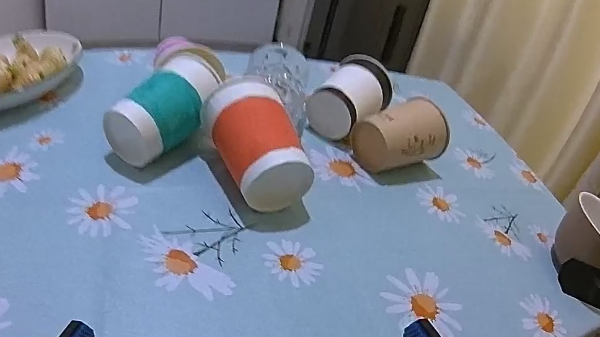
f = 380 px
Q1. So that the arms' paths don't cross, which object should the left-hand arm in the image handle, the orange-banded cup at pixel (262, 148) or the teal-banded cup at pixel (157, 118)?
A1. the teal-banded cup

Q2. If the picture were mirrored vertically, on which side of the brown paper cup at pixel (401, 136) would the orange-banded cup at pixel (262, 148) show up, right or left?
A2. left

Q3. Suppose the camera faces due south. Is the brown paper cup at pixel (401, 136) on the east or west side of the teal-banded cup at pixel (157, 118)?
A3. west

